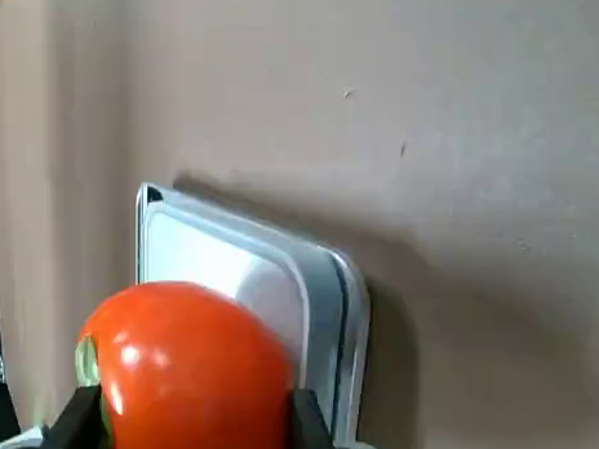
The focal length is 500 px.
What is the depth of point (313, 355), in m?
0.165
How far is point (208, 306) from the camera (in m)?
0.150
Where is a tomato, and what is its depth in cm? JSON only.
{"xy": [196, 401], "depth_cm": 12.9}
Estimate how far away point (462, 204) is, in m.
0.153
